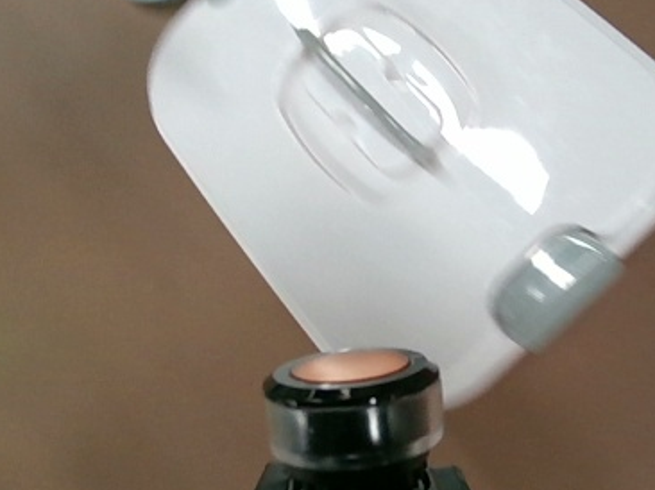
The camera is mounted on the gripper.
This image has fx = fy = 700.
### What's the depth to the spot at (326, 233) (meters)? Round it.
It's 0.41 m away.

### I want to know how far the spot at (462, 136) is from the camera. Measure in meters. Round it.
The camera is 0.38 m from the spot at (462, 136).

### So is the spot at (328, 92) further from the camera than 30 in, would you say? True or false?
false

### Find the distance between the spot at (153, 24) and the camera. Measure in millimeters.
It's roughly 736 mm from the lens.

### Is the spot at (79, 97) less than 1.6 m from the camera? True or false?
true

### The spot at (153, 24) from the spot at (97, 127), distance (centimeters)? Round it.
I get 12 cm.

